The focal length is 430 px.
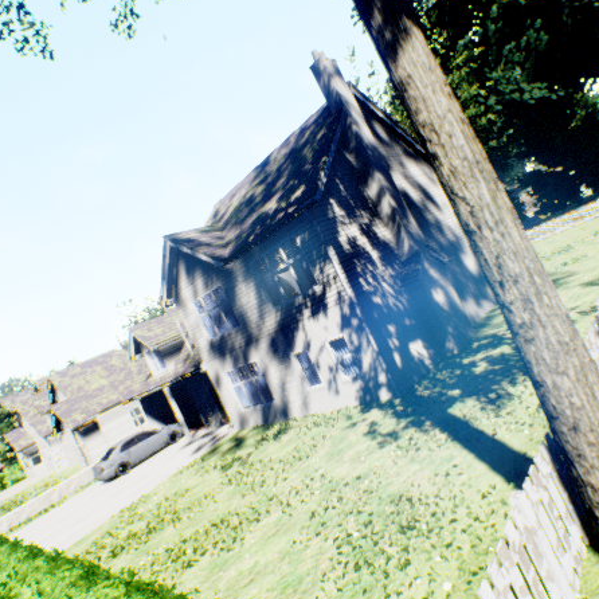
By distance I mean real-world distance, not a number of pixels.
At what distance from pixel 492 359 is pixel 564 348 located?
9250 millimetres

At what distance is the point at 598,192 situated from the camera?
184 feet

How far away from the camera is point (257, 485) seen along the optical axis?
12399 mm

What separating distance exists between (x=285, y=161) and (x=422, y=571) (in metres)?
15.6

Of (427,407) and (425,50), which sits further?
(427,407)

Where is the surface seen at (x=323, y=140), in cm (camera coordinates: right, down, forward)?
(89, -586, 1555)

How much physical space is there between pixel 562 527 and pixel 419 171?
17.5 m

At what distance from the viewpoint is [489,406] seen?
9792 millimetres

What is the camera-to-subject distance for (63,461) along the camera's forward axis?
1632 inches

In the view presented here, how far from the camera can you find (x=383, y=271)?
15.2 m

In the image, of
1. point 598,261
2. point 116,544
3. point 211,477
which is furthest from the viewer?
point 598,261

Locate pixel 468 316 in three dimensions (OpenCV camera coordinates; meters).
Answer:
(7.31, 0.71, 18.12)

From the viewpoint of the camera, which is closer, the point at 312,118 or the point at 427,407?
the point at 427,407

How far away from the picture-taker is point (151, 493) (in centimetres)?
1737

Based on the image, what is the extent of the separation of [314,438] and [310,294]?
4746 mm

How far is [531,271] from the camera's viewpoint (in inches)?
169

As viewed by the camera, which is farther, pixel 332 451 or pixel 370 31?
pixel 332 451

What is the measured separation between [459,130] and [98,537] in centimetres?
1663

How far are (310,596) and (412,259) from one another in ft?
38.0

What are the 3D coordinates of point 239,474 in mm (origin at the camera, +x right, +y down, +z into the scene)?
(-1865, 5582, 14135)

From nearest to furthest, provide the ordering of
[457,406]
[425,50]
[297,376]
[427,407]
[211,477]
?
[425,50] < [457,406] < [427,407] < [211,477] < [297,376]

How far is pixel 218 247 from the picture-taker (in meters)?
18.0

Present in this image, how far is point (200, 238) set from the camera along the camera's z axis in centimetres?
1895
